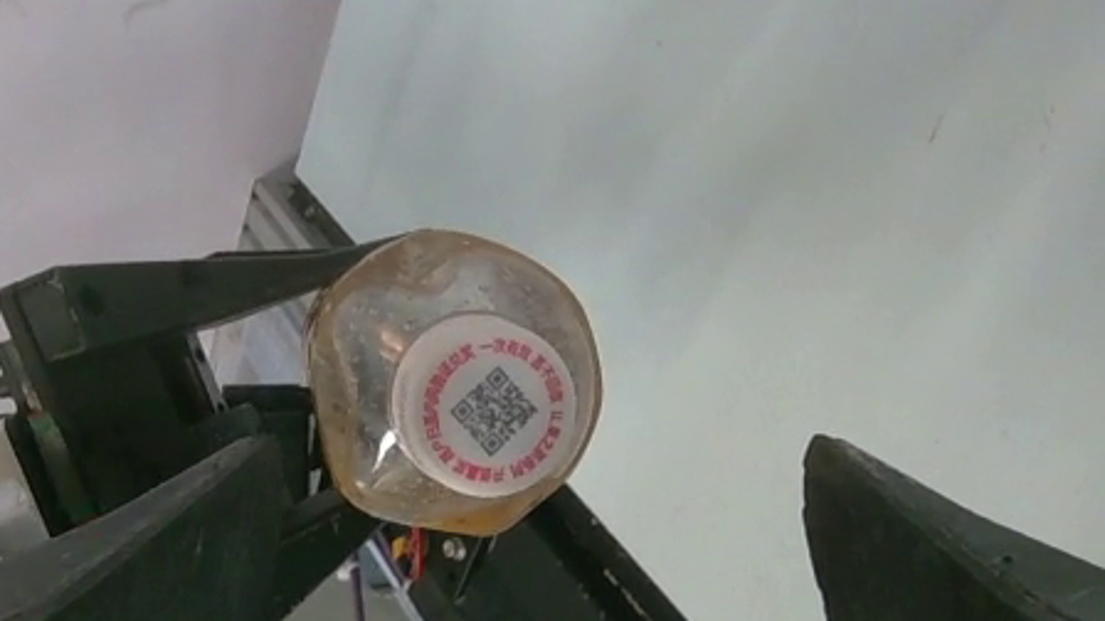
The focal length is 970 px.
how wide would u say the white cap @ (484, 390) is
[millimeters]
37 mm
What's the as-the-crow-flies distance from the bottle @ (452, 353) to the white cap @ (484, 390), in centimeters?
1.0 cm
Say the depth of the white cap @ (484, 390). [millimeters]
193 mm
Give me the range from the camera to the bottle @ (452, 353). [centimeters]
19.2 cm
